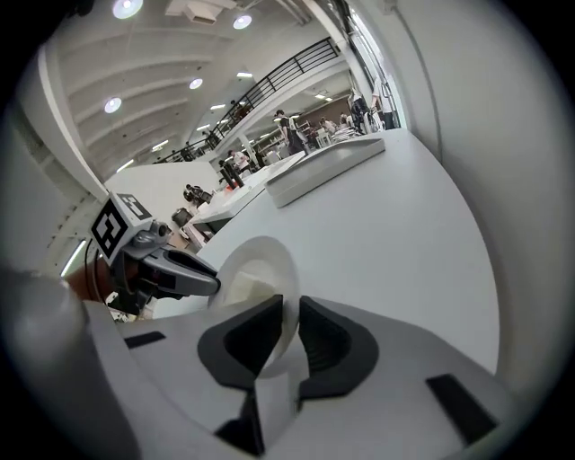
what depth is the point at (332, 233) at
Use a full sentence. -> The distance between the lens and the point at (332, 233) is 19 centimetres.
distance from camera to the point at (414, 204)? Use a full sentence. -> The depth at the point at (414, 204) is 14 centimetres.
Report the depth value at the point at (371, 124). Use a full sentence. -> The distance between the lens and the point at (371, 124) is 240 centimetres.
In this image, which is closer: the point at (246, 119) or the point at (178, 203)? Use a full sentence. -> Depth-wise, of the point at (246, 119) and the point at (178, 203), the nearer is the point at (178, 203).
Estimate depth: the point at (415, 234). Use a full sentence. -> In this image, the depth of the point at (415, 234) is roughly 12 centimetres.
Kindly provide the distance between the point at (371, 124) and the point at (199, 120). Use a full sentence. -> Measured in 3D, the distance from the point at (371, 124) to the point at (199, 120) is 619 centimetres.
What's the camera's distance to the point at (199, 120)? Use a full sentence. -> Looking through the camera, the point at (199, 120) is about 401 centimetres away.
